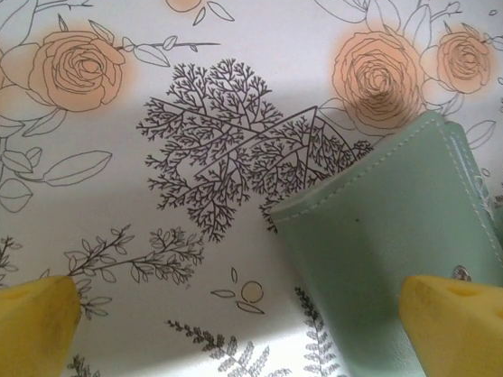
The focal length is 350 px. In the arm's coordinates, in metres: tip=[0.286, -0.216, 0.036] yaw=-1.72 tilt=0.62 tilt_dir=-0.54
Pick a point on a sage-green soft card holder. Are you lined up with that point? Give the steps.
Sage-green soft card holder: at (407, 212)
Spot straight below the gripper: (233, 273)
Error right in the image ≈ 0.051 m
Error up in the image ≈ 0.019 m
Image right, in the arm's axes = (cos(yaw), sin(yaw)) = (cos(-1.72), sin(-1.72)) = (-0.149, -0.989)
Image up, in the arm's axes = (-sin(yaw), cos(yaw)) = (0.989, -0.149)
Move = error right × image right + error up × image up = 0.051 × (-0.149, -0.989) + 0.019 × (0.989, -0.149) = (0.011, -0.053) m
Target = tip + move = (0.286, -0.216) + (0.011, -0.053) = (0.297, -0.269) m
Distance to move = √(0.011² + (-0.053)²) = 0.054 m
Lined up (within 0.02 m)? 0.054 ≥ 0.02, so no
